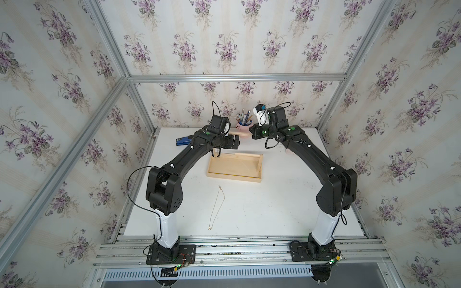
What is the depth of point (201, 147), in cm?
60.1
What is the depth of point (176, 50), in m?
0.879
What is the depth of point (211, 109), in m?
1.151
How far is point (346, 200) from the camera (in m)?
0.508
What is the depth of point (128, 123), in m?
1.001
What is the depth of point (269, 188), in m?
0.953
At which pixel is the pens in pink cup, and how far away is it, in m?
(243, 119), 1.138 m
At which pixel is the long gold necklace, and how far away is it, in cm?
(213, 211), 86.7 cm
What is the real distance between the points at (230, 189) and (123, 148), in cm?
61.7
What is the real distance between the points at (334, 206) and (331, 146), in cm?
79.3
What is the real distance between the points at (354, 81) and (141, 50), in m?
1.122
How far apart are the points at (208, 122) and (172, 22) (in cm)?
59.6
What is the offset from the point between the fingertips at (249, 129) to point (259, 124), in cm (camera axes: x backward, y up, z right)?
10.9, 1.2, 3.3
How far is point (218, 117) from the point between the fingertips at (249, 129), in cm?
22.0
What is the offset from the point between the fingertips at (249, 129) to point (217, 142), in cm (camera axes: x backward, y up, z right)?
19.6, -6.7, -14.1
